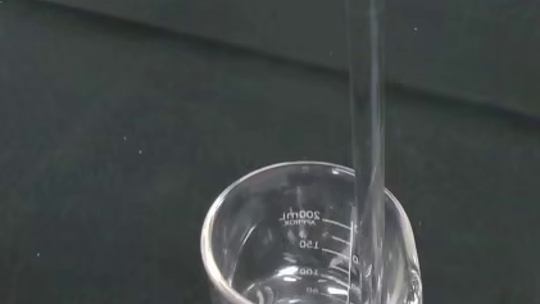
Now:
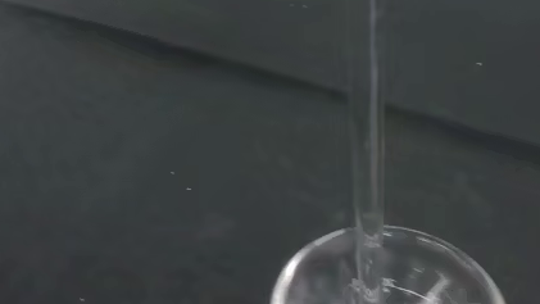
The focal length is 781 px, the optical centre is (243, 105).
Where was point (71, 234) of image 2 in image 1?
[28, 197]
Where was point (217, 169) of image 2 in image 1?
[168, 134]
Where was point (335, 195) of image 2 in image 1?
[279, 153]
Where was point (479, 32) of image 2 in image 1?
[417, 0]
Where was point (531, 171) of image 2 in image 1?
[462, 124]
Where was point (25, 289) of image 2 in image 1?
out of view
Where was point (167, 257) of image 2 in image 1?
[120, 214]
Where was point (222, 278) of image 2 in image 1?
[172, 232]
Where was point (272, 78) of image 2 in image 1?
[221, 48]
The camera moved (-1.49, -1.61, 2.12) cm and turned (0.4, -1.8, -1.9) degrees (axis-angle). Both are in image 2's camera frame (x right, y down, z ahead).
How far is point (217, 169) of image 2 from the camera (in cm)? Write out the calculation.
In image 1: (168, 134)
Lens distortion: small
Corrected for the turn = (168, 134) rotated by (-0.4, 1.8, 1.9) degrees = (192, 137)
Shift in y = 137 - 169 = -32 px
Pixels from centre = 137 - 105 = 32 px
Depth = (focal length * move down - pixels from centre * move ahead) / shift = (781 * (-1.61) - 32 * 2.12) / (-32) = (-1257.41 - 67.84) / (-32) = -1325.25 / (-32) = 41.4 cm
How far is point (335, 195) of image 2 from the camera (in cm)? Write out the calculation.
In image 1: (279, 153)
Lens distortion: small
Corrected for the turn = (279, 153) rotated by (-0.4, 1.8, 1.9) degrees = (302, 160)
Shift in y = 160 - 195 = -35 px
Pixels from centre = 160 - 105 = 55 px
Depth = (focal length * move down - pixels from centre * move ahead) / shift = (781 * (-1.61) - 55 * 2.12) / (-35) = (-1257.41 - 116.6) / (-35) = -1374.01 / (-35) = 39.3 cm
